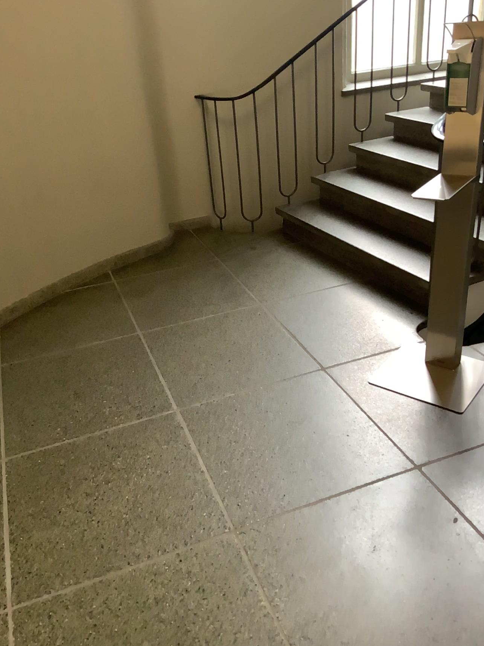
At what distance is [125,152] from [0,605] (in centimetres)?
273

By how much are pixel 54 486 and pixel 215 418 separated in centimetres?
65

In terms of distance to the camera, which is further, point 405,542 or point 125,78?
point 125,78

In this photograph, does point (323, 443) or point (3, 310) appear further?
point (3, 310)

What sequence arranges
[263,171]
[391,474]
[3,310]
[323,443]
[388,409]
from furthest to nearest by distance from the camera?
[263,171]
[3,310]
[388,409]
[323,443]
[391,474]

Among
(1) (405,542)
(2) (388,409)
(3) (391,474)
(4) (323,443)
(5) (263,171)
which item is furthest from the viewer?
(5) (263,171)

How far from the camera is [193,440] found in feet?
7.55

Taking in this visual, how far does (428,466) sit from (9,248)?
238 cm

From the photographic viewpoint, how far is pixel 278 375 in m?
2.64

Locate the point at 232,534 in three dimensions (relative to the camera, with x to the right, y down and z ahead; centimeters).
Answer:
(-3, 66, 188)

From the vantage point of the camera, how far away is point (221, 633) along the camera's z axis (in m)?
1.59

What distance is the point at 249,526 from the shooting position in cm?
191

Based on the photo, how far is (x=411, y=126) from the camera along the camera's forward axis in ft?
13.6

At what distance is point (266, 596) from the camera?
168 cm

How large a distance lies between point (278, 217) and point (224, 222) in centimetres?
40

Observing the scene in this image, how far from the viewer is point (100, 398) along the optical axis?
8.48ft

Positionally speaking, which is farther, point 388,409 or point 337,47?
point 337,47

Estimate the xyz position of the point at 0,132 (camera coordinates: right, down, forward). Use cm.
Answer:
(-122, -97, 303)

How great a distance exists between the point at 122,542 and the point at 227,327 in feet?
4.55

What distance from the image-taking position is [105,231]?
3757 mm

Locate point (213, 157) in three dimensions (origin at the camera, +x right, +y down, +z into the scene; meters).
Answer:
(-0.21, -1.18, 4.28)

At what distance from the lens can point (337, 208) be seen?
13.7 feet

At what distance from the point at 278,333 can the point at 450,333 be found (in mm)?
818
